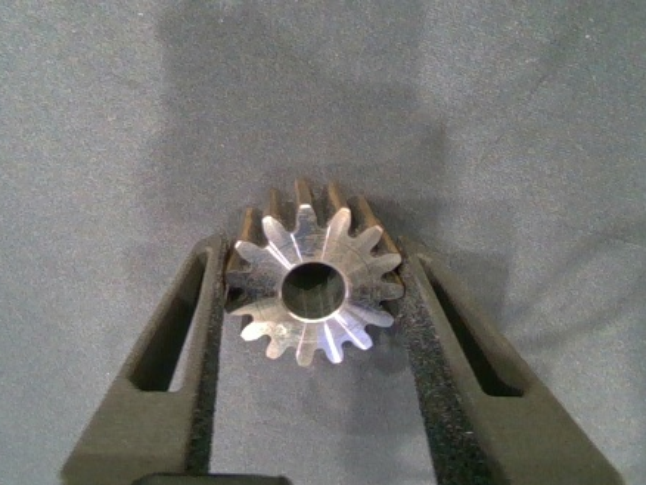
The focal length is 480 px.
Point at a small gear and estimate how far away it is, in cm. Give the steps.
Position in the image: (310, 288)
Edge pixels: (235, 249), (388, 299)
Span in pixels = √((388 - 235)² + (299 - 249)²) = 161 px
Physical span ≈ 3.9 cm
Depth = focal length × physical span / span in pixels = 480 × 3.9 / 161 = 11.6 cm
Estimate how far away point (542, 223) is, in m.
0.133
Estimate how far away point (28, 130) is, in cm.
12.4
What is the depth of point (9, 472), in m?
0.173
